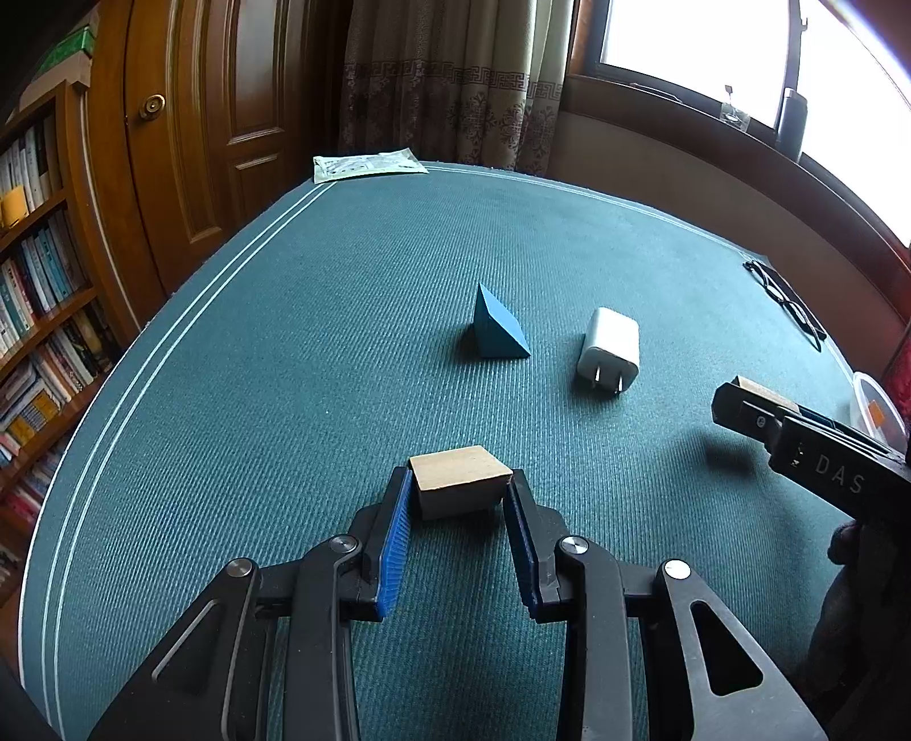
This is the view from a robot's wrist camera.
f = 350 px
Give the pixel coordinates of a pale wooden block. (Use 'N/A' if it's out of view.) [460, 476]
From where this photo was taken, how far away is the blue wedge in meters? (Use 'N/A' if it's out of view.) 0.164 m
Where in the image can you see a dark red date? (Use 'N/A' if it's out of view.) N/A
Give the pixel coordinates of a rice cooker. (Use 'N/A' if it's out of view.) N/A
